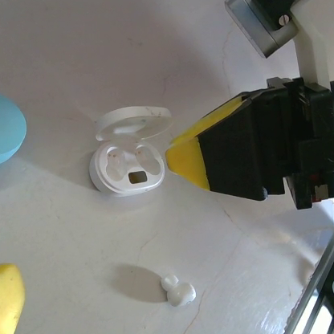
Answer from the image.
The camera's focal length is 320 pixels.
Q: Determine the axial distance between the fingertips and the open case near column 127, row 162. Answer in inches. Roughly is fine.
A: Still 5 inches.
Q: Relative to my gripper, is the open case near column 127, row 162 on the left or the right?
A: For the open case near column 127, row 162, it's left.
